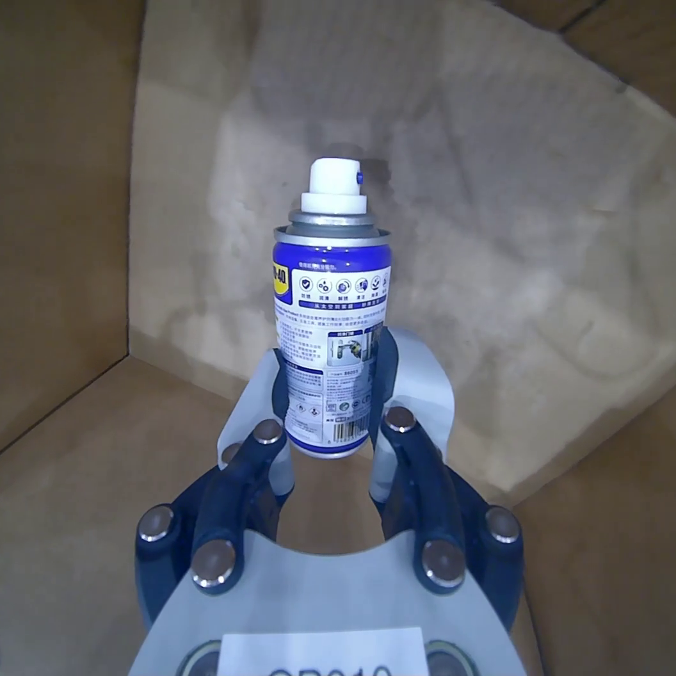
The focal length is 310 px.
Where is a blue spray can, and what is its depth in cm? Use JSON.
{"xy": [330, 288], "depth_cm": 9.6}
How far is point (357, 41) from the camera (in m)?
0.104
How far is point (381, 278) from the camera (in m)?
0.101
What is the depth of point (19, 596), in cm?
9.2
